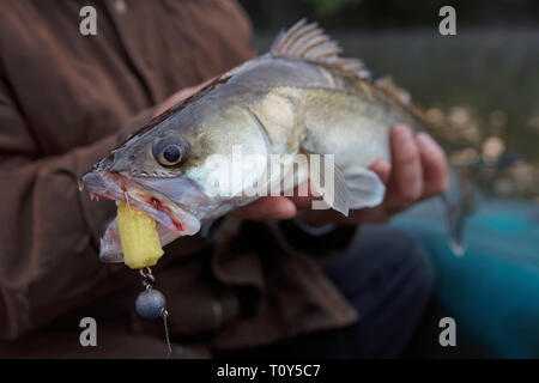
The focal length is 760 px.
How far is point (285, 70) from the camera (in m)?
0.478
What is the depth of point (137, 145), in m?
0.395
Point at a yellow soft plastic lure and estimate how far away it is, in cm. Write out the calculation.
Pixel: (138, 237)
Opposite edges: (125, 204), (149, 266)
Size in the image = sqrt((149 - 125)^2 + (266 - 204)^2) = 66 px
Physical size: about 3.4 cm
Depth = focal length * physical size / size in the image = 760 * 3.4 / 66 = 39.2 cm
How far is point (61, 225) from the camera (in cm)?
48.4
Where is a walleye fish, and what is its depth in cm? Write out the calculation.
Pixel: (260, 127)
Opposite edges: (92, 194), (392, 86)
Size in the image = sqrt((392 - 92)^2 + (194 - 86)^2) = 319 px
Physical size: about 18.6 cm
Depth = focal length * physical size / size in the image = 760 * 18.6 / 319 = 44.3 cm
